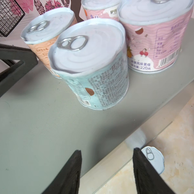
Question: How far is the fingertip position from the teal can at x=90, y=67? No need to be exact.
Answer: roughly 7 centimeters

